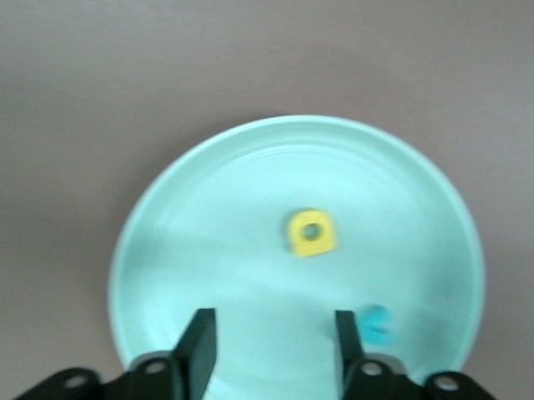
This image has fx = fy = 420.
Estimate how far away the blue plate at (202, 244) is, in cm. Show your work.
Real size ≈ 19.8 cm
Edge pixels: (121, 359), (456, 192)
Size in the image = √((456 − 121)² + (359 − 192)²) = 374 px
Distance = focal length × real size ÷ size in the image = 420 × 19.8 ÷ 374 = 22.2 cm
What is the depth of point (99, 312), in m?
0.244
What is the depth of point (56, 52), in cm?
21.9
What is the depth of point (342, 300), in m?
0.250
